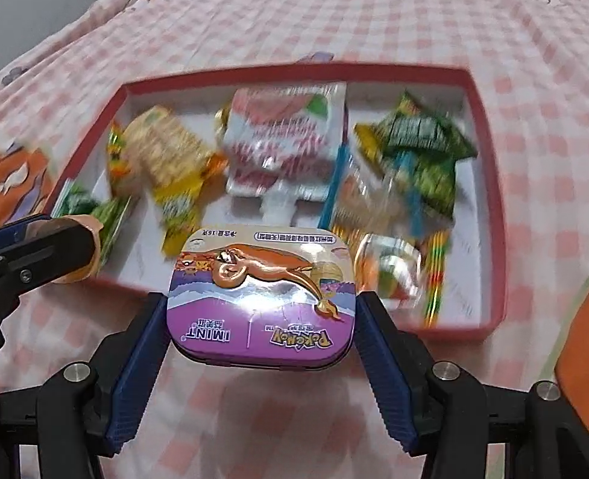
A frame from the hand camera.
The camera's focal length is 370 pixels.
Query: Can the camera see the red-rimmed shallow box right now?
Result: Yes
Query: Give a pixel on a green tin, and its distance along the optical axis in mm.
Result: I can't tell, because I don't see any green tin.
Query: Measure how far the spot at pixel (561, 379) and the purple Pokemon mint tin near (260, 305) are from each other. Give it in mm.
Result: The Euclidean distance from the spot at pixel (561, 379) to the purple Pokemon mint tin near (260, 305) measures 152 mm.
